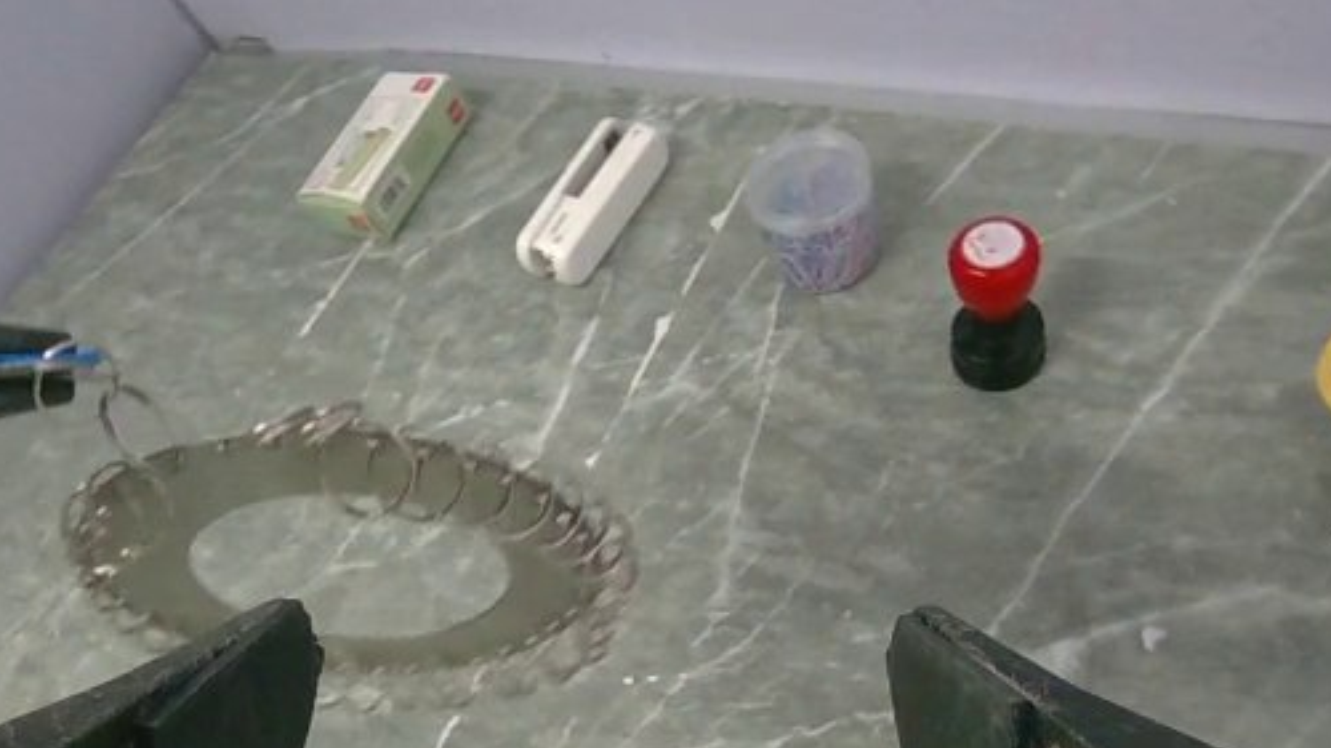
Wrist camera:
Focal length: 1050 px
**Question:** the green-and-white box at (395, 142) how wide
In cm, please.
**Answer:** 6.2 cm, roughly.

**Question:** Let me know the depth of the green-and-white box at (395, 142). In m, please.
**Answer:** About 0.635 m from the camera.

